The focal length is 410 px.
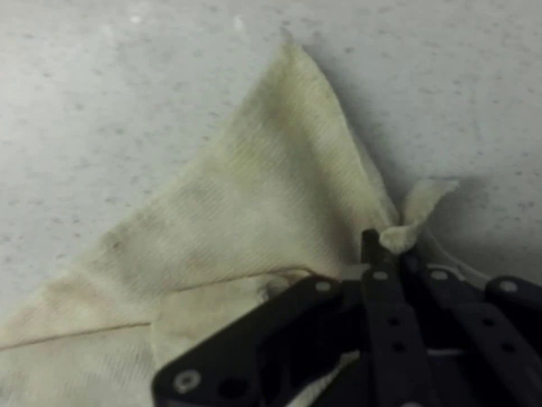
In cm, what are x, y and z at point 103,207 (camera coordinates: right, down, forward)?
(-7.3, 0.2, 18.7)

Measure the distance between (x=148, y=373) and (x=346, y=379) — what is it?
12.9 centimetres

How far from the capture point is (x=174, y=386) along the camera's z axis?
86 millimetres

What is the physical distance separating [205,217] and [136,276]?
40 mm

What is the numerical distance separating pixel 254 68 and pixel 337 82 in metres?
0.03

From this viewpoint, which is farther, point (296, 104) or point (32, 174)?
point (32, 174)

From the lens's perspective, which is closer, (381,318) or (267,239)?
(381,318)

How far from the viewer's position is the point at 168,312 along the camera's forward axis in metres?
0.18

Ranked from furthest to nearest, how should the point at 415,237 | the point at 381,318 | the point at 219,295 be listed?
the point at 219,295 → the point at 415,237 → the point at 381,318

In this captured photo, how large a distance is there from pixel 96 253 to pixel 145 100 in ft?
0.22

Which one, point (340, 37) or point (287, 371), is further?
point (340, 37)

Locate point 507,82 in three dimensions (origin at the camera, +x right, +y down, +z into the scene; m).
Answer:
(0.091, -0.046, 0.152)

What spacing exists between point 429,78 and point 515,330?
0.10 metres

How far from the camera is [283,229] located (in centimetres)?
16.7

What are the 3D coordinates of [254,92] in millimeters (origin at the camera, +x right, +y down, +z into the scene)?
(-6, -43, 162)

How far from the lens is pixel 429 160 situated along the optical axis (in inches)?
6.41

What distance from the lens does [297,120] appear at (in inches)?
6.35

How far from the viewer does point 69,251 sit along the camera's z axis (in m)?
0.20

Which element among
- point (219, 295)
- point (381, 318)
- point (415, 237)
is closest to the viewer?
point (381, 318)

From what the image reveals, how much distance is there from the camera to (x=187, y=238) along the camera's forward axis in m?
0.17

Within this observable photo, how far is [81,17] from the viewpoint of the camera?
0.17m

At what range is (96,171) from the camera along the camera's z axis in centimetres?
18.4

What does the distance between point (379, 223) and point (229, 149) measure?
0.07 meters
